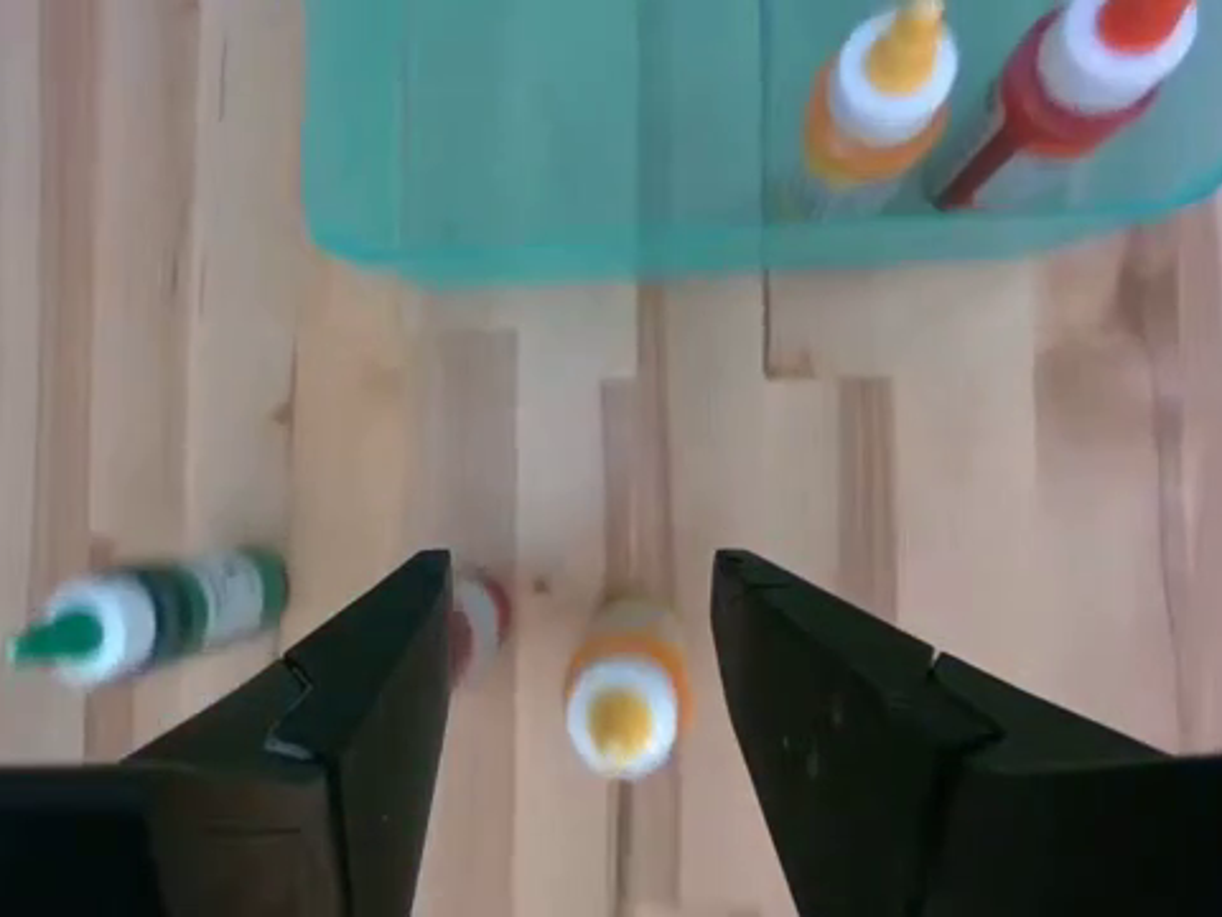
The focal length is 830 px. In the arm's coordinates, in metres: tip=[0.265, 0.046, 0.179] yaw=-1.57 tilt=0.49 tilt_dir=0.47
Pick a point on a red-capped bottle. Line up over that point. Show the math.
Red-capped bottle: at (1093, 62)
Going straight down, the gripper lands at: (673, 545)
Gap right in the picture ≈ 0.100 m
Gap up in the picture ≈ 0.112 m
Picture right, in the arm's axes = (cos(yaw), sin(yaw)) = (cos(-1.57), sin(-1.57)) = (0.001, -1.000)
Picture up, in the arm's axes = (-sin(yaw), cos(yaw)) = (1.000, 0.001)
Move = gap right × picture right + gap up × picture up = 0.100 × (0.001, -1.000) + 0.112 × (1.000, 0.001) = (0.112, -0.100) m
New position = tip + move = (0.265, 0.046) + (0.112, -0.100) = (0.377, -0.054) m
Distance to move = √(0.112² + (-0.100)²) = 0.150 m
Lined up before moving (within 0.02 m)? 0.150 ≥ 0.02, so no
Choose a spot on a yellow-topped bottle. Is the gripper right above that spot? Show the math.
Yellow-topped bottle: at (877, 105)
Going straight down, the gripper lands at: (673, 545)
Gap right in the picture ≈ 0.054 m
Gap up in the picture ≈ 0.106 m
Picture right, in the arm's axes = (cos(yaw), sin(yaw)) = (cos(-1.57), sin(-1.57)) = (0.001, -1.000)
Picture up, in the arm's axes = (-sin(yaw), cos(yaw)) = (1.000, 0.001)
Move = gap right × picture right + gap up × picture up = 0.054 × (0.001, -1.000) + 0.106 × (1.000, 0.001) = (0.106, -0.054) m
New position = tip + move = (0.265, 0.046) + (0.106, -0.054) = (0.371, -0.008) m
Distance to move = √(0.106² + (-0.054)²) = 0.119 m
Lined up (within 0.02 m)? 0.119 ≥ 0.02, so no
